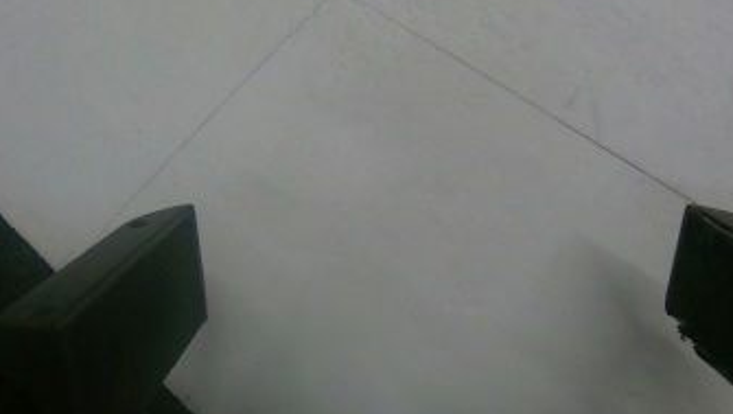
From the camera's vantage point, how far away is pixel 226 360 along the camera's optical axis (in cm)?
11.5

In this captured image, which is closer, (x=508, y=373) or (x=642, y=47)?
(x=508, y=373)

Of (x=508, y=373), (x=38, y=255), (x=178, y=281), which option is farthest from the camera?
(x=38, y=255)

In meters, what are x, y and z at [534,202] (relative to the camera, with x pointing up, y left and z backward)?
(0.001, -0.042, -0.117)

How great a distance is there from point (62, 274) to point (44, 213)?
0.256 feet

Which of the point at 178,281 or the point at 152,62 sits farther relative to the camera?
the point at 152,62

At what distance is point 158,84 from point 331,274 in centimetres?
7.8

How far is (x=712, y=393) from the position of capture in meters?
0.100

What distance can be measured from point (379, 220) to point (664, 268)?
0.226 ft

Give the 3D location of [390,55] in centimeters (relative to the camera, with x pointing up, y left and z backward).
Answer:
(4.3, -0.7, -13.5)

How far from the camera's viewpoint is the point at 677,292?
82mm

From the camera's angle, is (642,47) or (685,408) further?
(642,47)

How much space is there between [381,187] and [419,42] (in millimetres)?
45

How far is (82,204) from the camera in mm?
132

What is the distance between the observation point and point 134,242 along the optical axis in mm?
77

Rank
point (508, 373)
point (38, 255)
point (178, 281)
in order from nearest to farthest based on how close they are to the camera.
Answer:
point (178, 281)
point (508, 373)
point (38, 255)

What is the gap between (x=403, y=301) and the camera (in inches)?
4.47

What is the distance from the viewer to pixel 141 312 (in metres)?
0.074

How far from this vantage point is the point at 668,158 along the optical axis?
0.384ft

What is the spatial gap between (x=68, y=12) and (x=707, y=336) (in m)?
0.189

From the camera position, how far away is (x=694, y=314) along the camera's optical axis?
0.079m

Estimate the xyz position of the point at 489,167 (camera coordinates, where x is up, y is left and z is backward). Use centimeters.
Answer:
(1.0, -3.2, -12.1)

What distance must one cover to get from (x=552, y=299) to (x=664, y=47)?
0.079 meters
